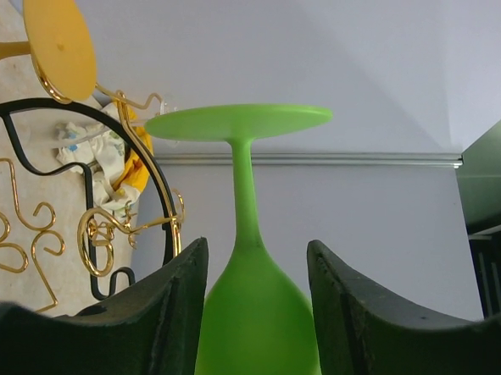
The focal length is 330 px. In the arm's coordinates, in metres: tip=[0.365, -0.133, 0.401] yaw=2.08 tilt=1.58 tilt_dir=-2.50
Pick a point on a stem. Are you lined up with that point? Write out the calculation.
Stem: at (248, 236)
Spot straight below the gripper: left of the picture
Gap right in the picture: about -0.013 m (measured in the arm's xy plane; from this camera angle, the point appears right of the landing spot)
Gap up in the picture: about -0.004 m
Picture right, in the arm's axes = (cos(yaw), sin(yaw)) = (cos(2.08), sin(2.08)) = (-0.487, 0.873)
Picture up, in the arm's axes = (-sin(yaw), cos(yaw)) = (-0.873, -0.487)
Move = gap right * picture right + gap up * picture up = -0.013 * (-0.487, 0.873) + (-0.004) * (-0.873, -0.487) = (0.010, -0.009) m
Target = tip + move = (0.365, -0.133) + (0.010, -0.009) = (0.375, -0.142) m
Distance to move = sqrt(0.010^2 + (-0.009)^2) = 0.013 m
Lined up (within 0.02 m)? 0.013 < 0.02, so yes
